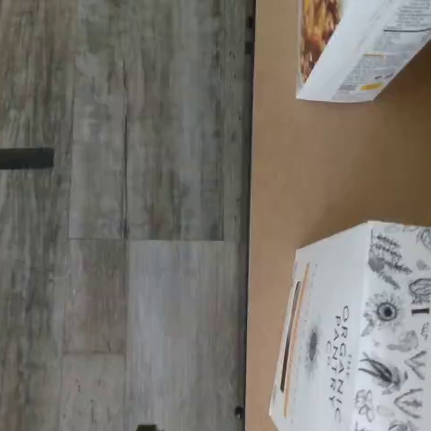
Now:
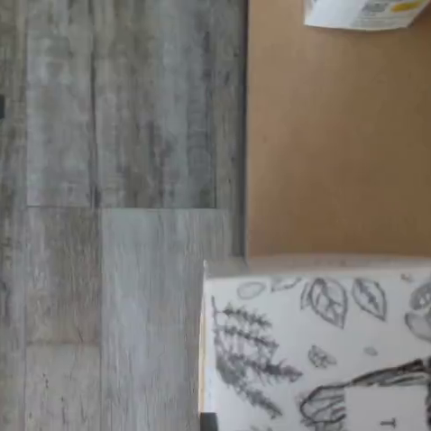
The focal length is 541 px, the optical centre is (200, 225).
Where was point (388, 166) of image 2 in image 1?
[360, 204]
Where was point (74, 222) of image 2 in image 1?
[107, 251]
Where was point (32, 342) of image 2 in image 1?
[68, 352]
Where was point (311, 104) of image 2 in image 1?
[300, 156]
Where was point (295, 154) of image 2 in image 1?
[288, 194]
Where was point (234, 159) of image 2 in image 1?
[239, 201]
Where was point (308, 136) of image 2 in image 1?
[298, 180]
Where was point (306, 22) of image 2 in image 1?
[297, 96]
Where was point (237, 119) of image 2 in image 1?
[241, 169]
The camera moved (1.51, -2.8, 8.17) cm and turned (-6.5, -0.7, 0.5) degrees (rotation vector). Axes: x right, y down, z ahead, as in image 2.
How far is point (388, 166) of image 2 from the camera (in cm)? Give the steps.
Same point in image 1: (360, 204)
Lens distortion: small
With the camera's turn undone = (360, 204) rotated by (6.5, 0.7, -0.5) degrees = (369, 140)
Parallax in y = 140 - 166 = -26 px
Pixels from centre = 140 - 225 = -85 px
Depth = (focal length × move down - pixels from centre × move ahead) / parallax = (541 × (-2.8) - (-85) × 8.17) / (-26) = (-1514.8 - (-694.45)) / (-26) = -820.35 / (-26) = 31.6 cm
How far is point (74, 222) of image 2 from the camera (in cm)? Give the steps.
Same point in image 1: (107, 251)
Lens distortion: small
With the camera's turn undone = (107, 251) rotated by (6.5, 0.7, -0.5) degrees = (114, 190)
Parallax in x = 114 - 74 = 40 px
Pixels from centre = 114 - 200 = -86 px
Depth = (focal length × move right - pixels from centre × move ahead) / parallax = (541 × 1.51 - (-86) × 8.17) / 40 = (816.91 - (-702.62)) / 40 = 1519.53 / 40 = 38.0 cm
